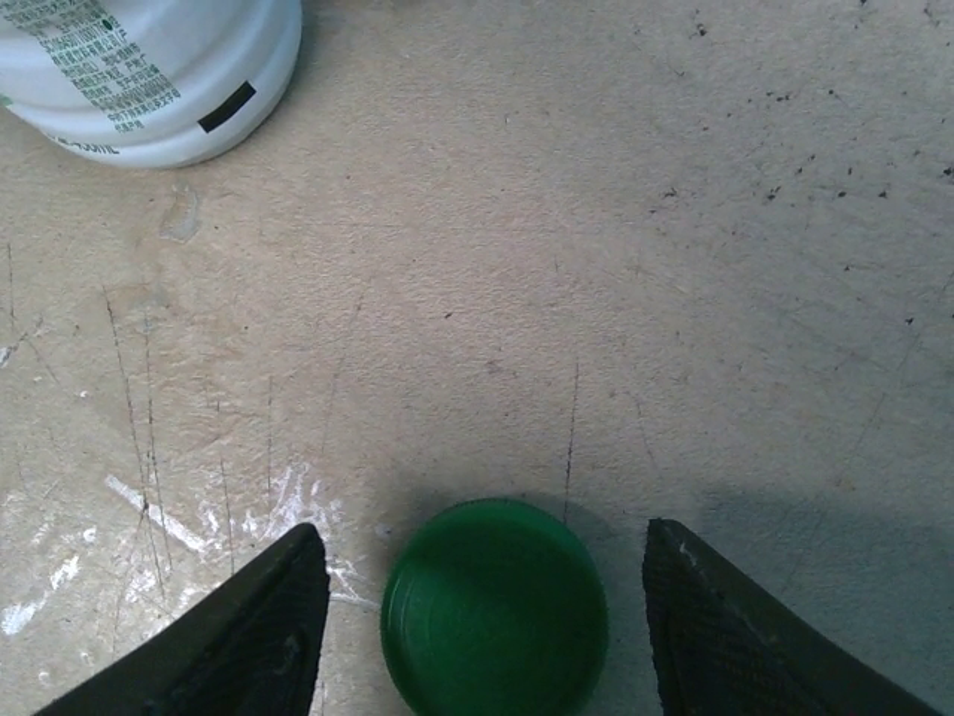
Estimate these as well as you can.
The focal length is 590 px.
The horizontal offset in the image from the tool tip to the white bottle is 6 centimetres to the left.
On the wrist cam picture, the white bottle is away from where the fingers aim, vertically, by 7 centimetres up.
Only counting the approach direction, the white bottle is forward of the fingertip plane by 5 centimetres.
Going by the hand-eye camera, the hand must shift toward the dark green round plastic cap down.
